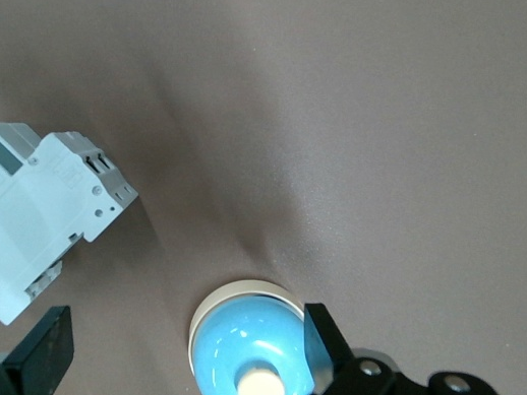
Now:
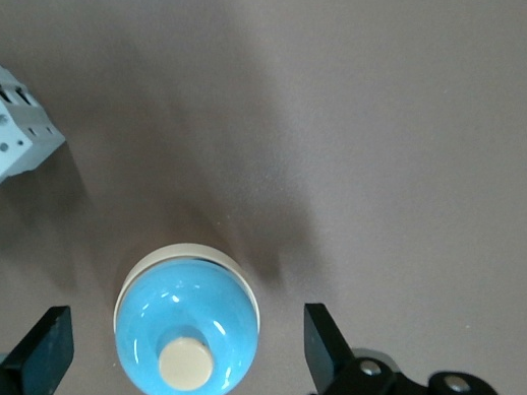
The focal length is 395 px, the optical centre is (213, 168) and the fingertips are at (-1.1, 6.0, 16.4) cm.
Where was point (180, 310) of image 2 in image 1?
[249, 343]
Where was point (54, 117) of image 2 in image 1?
[124, 172]
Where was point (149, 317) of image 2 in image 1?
[223, 352]
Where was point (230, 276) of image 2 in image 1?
[288, 308]
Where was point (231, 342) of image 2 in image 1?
[296, 368]
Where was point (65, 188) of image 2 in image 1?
[138, 234]
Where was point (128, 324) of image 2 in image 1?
[205, 359]
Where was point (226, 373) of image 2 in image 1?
out of view
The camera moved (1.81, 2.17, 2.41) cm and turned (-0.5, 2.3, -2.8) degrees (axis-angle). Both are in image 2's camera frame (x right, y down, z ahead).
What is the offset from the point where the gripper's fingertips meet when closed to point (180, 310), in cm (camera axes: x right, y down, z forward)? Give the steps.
Match in image 1: (249, 343)
Lens distortion: small
Without the rotation = (249, 343) rotated by (0.5, -2.3, 2.8) degrees = (225, 340)
Disparity in x = 225 - 180 = 45 px
Pixels from centre = 225 - 213 = 12 px
Depth = (focal length * move right - pixels from centre * move ahead) / disparity = (395 * 1.81 - 12 * 2.41) / 45 = (714.95 - 28.92) / 45 = 686.03 / 45 = 15.2 cm
Right of the camera = (x - centre x) * depth / focal length = (180 - 213) * 15.2 / 395 = -1.3 cm
Down from the camera = (y - centre y) * depth / focal length = (310 - 168) * 15.2 / 395 = 5.5 cm
Offset = (right, down, depth) - fingertips = (-1.3, 5.5, 15.2) - (-1.1, 6.0, 16.4) = (-0.2, -0.5, -1.2) cm
Between the fingers? yes
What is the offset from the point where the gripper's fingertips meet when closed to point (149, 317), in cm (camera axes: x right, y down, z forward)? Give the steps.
Match in image 1: (223, 352)
Lens distortion: small
Without the rotation = (223, 352) rotated by (0.5, -2.3, 2.8) degrees = (198, 348)
Disparity in x = 198 - 149 = 49 px
Pixels from centre = 198 - 213 = -15 px
Depth = (focal length * move right - pixels from centre * move ahead) / disparity = (395 * 1.81 - (-15) * 2.41) / 49 = (714.95 - (-36.15)) / 49 = 751.1 / 49 = 15.3 cm
Right of the camera = (x - centre x) * depth / focal length = (149 - 213) * 15.3 / 395 = -2.5 cm
Down from the camera = (y - centre y) * depth / focal length = (317 - 168) * 15.3 / 395 = 5.8 cm
Offset = (right, down, depth) - fingertips = (-2.5, 5.8, 15.3) - (-1.1, 6.0, 16.4) = (-1.4, -0.2, -1.1) cm
Between the fingers? yes
